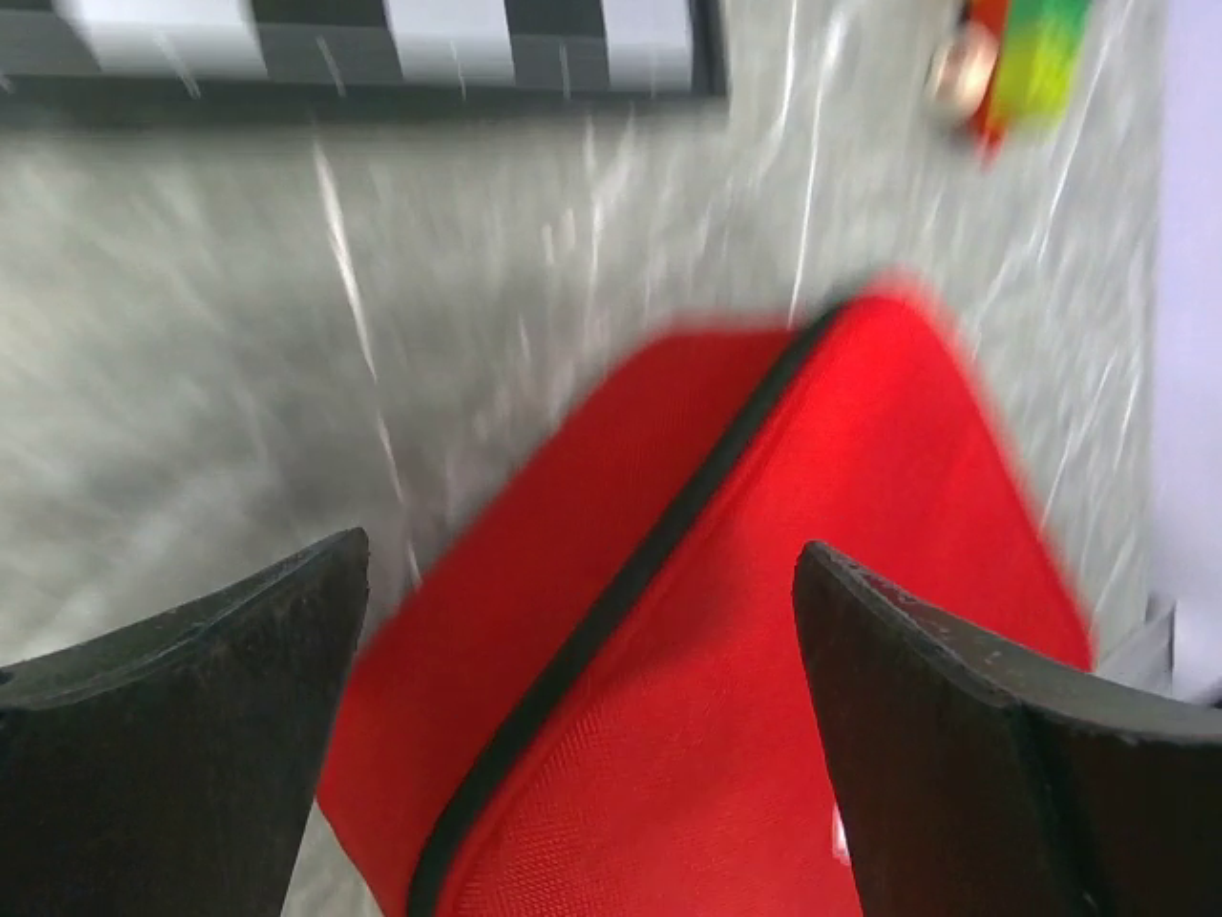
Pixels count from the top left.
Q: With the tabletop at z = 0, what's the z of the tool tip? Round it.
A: About 10 cm.
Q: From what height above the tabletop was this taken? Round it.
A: About 22 cm.
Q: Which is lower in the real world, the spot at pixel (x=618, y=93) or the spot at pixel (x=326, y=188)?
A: The spot at pixel (x=326, y=188).
